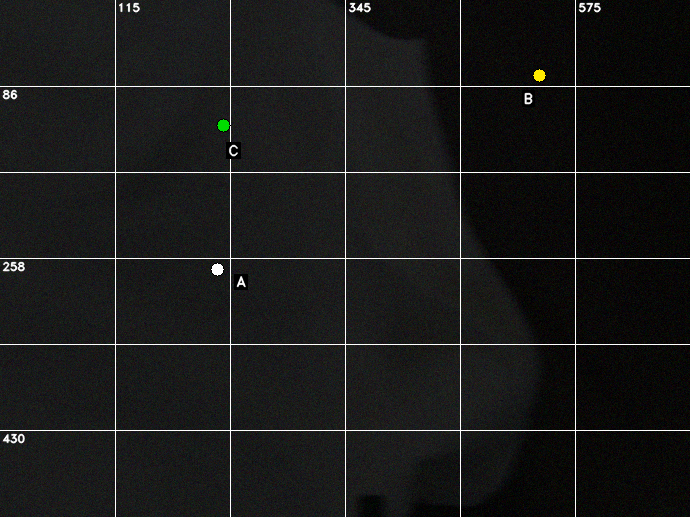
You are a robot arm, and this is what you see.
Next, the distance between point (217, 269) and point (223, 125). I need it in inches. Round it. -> 2 inches.
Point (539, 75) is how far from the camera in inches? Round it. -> 7 inches.
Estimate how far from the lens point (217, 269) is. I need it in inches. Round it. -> 7 inches.
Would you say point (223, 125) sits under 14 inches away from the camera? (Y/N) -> Y.
